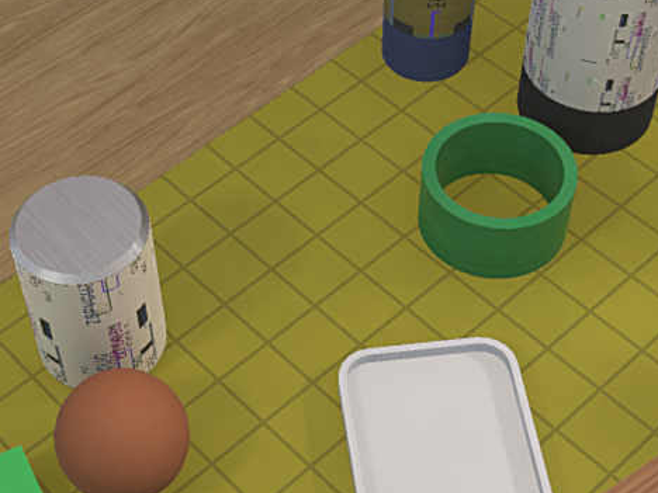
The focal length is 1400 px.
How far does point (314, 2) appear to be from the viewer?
6.897 ft

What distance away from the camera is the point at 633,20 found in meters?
0.813

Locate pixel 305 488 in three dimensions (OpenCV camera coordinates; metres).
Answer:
(-0.013, 0.130, 0.755)

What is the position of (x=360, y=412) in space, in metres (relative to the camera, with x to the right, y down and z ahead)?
(0.017, 0.092, 0.780)

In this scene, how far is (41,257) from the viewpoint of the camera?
28.02 inches

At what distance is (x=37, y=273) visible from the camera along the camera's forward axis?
709mm

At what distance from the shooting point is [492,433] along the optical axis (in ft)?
2.535

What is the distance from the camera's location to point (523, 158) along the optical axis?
874mm

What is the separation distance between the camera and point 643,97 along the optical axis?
87.5cm

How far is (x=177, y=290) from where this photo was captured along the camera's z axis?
32.92 inches

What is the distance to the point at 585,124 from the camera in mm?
883
